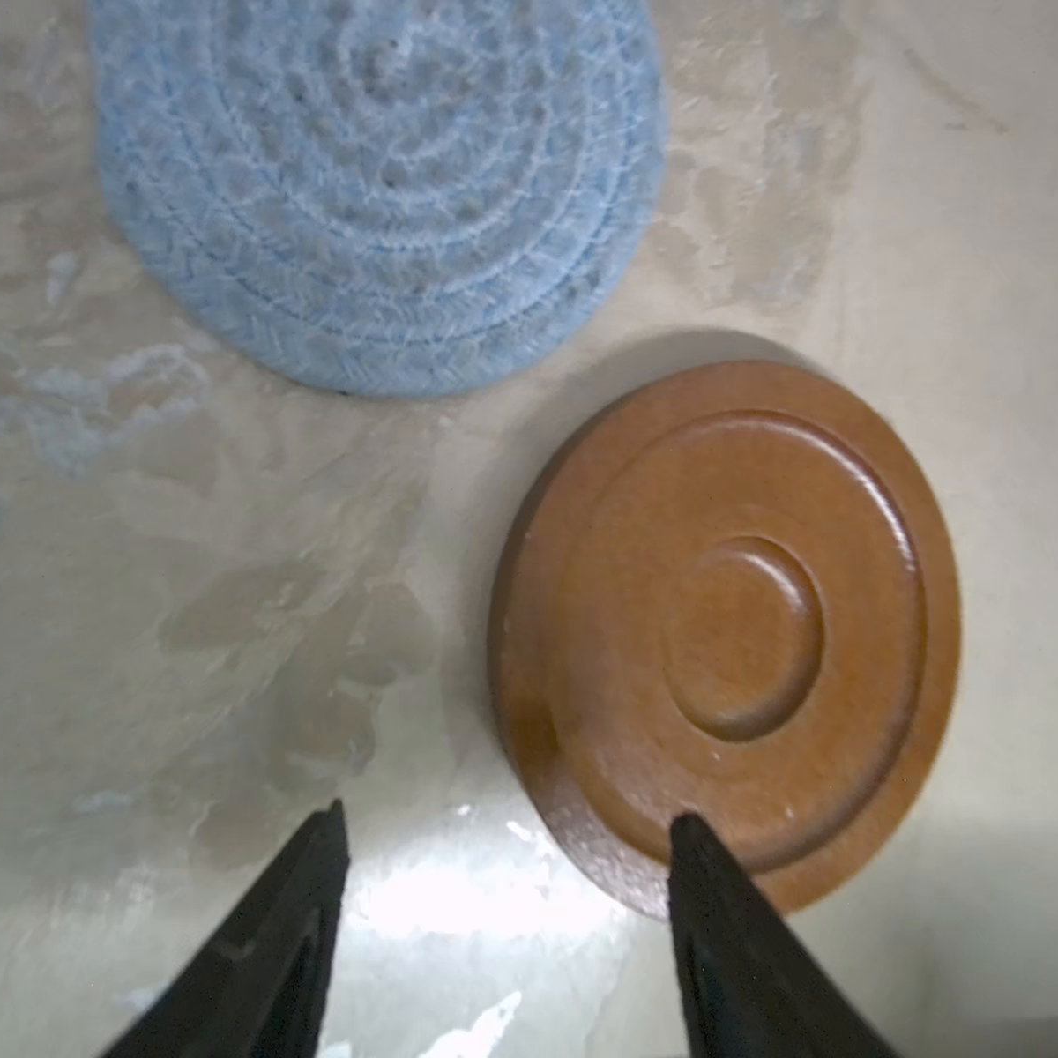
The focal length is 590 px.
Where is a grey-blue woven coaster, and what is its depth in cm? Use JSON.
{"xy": [378, 192], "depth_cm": 10.8}
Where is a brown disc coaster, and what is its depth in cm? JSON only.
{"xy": [726, 631], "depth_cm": 12.8}
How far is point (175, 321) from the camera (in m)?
0.106
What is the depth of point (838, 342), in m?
0.138
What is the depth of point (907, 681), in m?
0.136
